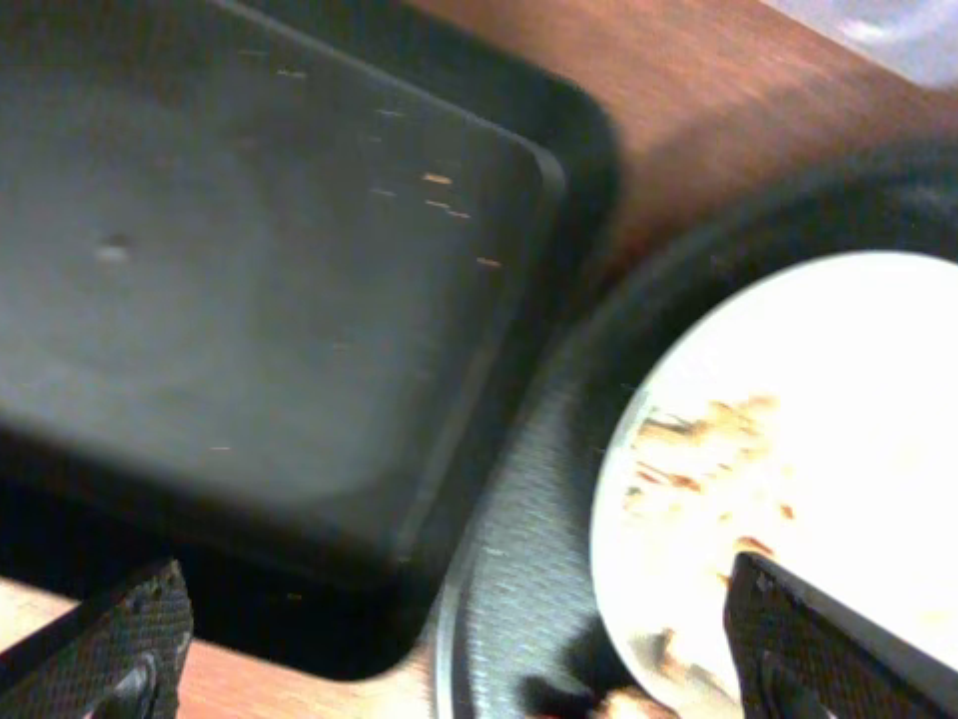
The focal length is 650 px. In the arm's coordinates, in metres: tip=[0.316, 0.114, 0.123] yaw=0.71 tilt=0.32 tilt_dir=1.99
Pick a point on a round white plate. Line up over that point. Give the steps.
Round white plate: at (921, 372)
Spot straight below the gripper: (423, 402)
Error right in the picture ~ 0.184 m
Error up in the picture ~ 0.010 m
Picture right, in the arm's axes = (cos(yaw), sin(yaw)) = (cos(0.71), sin(0.71)) = (0.758, 0.652)
Picture up, in the arm's axes = (-sin(yaw), cos(yaw)) = (-0.652, 0.758)
Move = error right * picture right + error up * picture up = 0.184 * (0.758, 0.652) + 0.010 * (-0.652, 0.758) = (0.133, 0.128) m
Target = tip + move = (0.316, 0.114) + (0.133, 0.128) = (0.449, 0.242) m
Length of the move = sqrt(0.133**2 + 0.128**2) = 0.185 m
Lined up already (within 0.02 m)? 0.185 >= 0.02, so no
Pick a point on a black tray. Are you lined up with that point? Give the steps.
Black tray: at (210, 220)
Spot straight below the gripper: (423, 402)
Error right in the picture ~ -0.068 m
Error up in the picture ~ 0.061 m
Picture right, in the arm's axes = (cos(yaw), sin(yaw)) = (cos(0.71), sin(0.71)) = (0.758, 0.652)
Picture up, in the arm's axes = (-sin(yaw), cos(yaw)) = (-0.652, 0.758)
Move = error right * picture right + error up * picture up = -0.068 * (0.758, 0.652) + 0.061 * (-0.652, 0.758) = (-0.091, 0.002) m
Target = tip + move = (0.316, 0.114) + (-0.091, 0.002) = (0.225, 0.116) m
Length of the move = sqrt((-0.091)**2 + 0.002**2) = 0.091 m
Lined up (within 0.02 m)? 0.091 >= 0.02, so no
